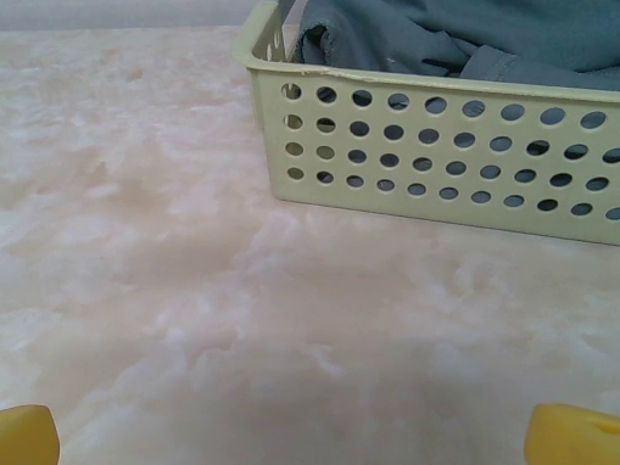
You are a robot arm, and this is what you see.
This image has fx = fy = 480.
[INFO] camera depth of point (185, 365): 190 mm.
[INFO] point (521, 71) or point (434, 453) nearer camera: Point (434, 453).
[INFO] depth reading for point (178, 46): 386 mm.
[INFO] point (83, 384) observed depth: 184 mm.
